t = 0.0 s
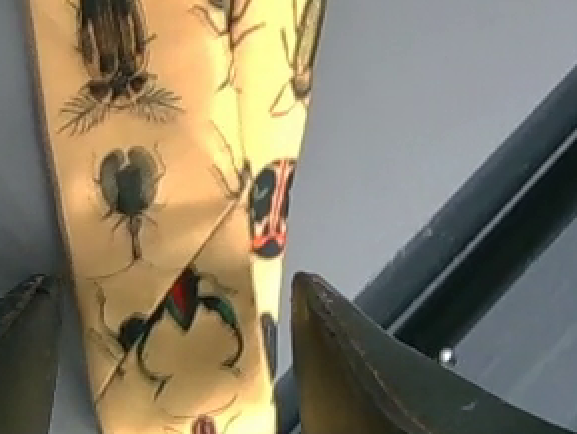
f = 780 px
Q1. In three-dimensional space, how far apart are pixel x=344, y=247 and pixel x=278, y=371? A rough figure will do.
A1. 4 cm

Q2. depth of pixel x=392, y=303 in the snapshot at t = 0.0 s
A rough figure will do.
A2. 22 cm

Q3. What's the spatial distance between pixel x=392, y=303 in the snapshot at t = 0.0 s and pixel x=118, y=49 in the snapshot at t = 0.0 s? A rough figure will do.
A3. 12 cm

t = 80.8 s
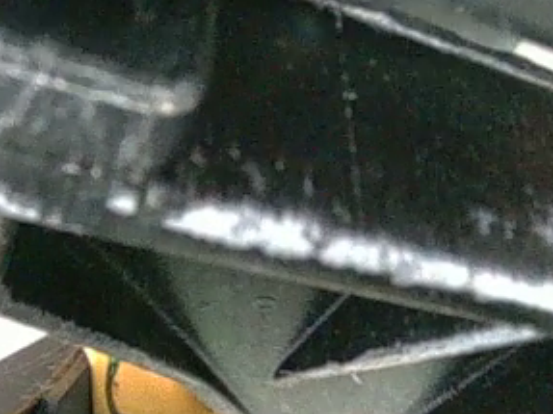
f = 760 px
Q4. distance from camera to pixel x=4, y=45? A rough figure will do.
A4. 3 cm

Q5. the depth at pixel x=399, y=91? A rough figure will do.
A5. 5 cm

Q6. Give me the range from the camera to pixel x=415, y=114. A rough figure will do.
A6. 5 cm

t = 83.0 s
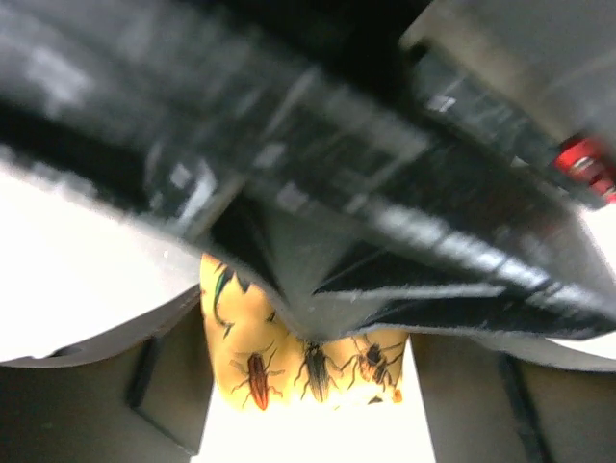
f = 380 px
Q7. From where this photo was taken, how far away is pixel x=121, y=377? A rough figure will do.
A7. 7 cm

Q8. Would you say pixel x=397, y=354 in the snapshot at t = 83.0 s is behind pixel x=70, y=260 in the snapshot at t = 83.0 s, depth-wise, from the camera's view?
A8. no

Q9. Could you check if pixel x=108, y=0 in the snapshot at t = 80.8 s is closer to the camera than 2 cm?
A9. no

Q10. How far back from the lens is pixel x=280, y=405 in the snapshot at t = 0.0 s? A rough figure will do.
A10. 20 cm

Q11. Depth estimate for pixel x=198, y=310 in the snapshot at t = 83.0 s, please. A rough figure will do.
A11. 11 cm

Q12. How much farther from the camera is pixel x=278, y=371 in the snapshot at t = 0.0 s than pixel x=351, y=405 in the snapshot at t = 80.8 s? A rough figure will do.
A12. 12 cm

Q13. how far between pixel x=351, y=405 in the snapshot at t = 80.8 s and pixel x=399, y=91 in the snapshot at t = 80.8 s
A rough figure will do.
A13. 5 cm

